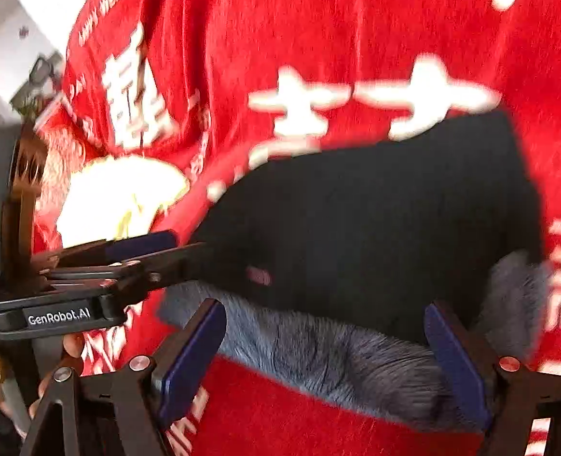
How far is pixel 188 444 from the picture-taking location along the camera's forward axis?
0.680 ft

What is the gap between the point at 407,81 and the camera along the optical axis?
28.5 centimetres

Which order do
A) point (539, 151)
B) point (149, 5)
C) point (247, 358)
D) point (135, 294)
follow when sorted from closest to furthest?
point (135, 294) < point (247, 358) < point (539, 151) < point (149, 5)

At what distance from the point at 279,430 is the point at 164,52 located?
0.642 metres

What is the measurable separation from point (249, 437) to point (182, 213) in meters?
0.328

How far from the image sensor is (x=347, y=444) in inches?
6.04

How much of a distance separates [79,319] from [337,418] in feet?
0.542

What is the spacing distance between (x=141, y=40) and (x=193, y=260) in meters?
0.614

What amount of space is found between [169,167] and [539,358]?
2.150 feet

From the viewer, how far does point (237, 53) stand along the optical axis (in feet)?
1.300

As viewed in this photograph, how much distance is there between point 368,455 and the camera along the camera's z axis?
14.2cm

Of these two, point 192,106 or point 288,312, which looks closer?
point 288,312

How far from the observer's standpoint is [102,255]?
0.199 meters

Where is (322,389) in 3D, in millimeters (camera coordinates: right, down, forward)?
(20, 86, 140)

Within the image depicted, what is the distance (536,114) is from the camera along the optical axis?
0.212 meters

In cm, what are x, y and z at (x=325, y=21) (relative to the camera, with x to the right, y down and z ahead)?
(4.5, -24.4, 28.8)

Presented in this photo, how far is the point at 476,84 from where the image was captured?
0.772 feet

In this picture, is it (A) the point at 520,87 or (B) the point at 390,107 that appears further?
(B) the point at 390,107

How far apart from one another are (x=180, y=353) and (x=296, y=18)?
1.233 ft

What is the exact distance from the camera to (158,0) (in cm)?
44.6

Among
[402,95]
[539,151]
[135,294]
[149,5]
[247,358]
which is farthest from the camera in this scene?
[149,5]

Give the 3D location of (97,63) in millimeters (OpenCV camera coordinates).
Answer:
(-555, -462, 653)

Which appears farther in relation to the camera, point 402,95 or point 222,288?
point 402,95
